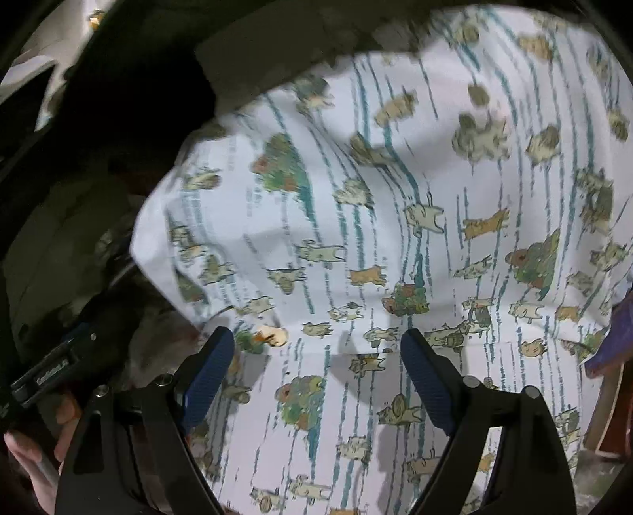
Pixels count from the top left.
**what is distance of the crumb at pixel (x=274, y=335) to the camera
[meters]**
Its depth is about 0.330 m.

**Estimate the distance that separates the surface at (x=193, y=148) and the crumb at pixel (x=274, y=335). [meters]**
Around 0.293 m.

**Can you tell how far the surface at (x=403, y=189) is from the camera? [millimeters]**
200 mm.

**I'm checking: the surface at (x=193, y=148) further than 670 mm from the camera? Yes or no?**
No

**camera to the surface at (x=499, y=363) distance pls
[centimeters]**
Somewhere near 21.0 cm.

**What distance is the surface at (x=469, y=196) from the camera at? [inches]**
It's about 5.7 in away.

